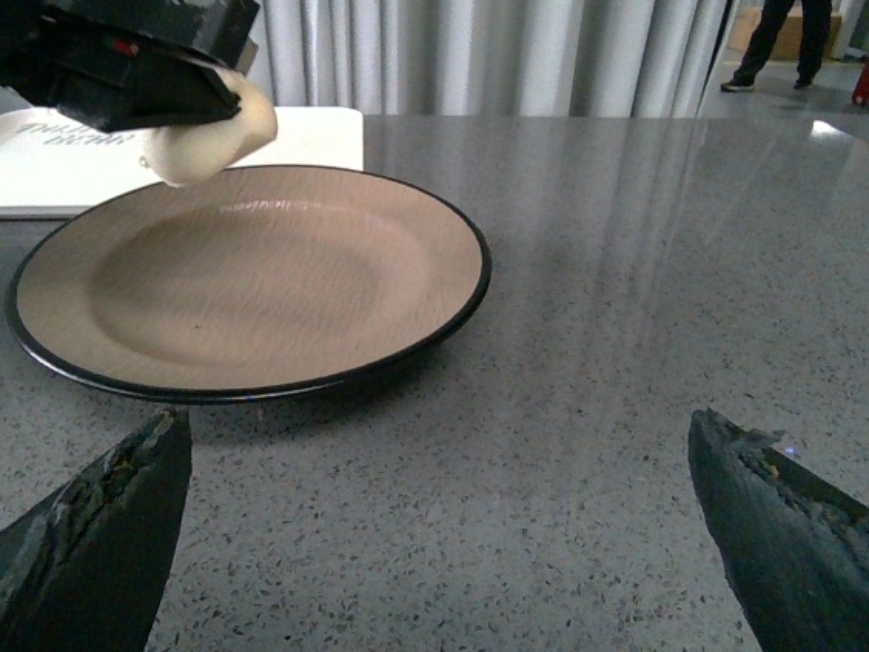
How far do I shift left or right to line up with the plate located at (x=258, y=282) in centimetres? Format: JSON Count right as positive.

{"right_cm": -7.3}

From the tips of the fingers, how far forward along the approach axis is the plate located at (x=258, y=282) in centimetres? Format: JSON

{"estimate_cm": 21.5}

